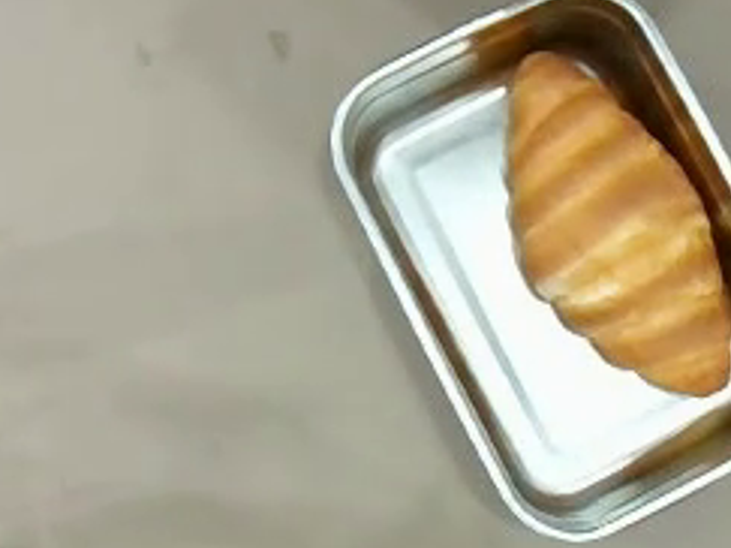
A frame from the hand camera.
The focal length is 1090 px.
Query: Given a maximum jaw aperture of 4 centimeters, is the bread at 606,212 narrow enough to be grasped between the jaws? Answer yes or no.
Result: no
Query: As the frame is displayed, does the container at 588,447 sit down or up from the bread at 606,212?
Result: down
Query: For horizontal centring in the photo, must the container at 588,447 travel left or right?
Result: left
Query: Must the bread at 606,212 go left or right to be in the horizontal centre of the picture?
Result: left
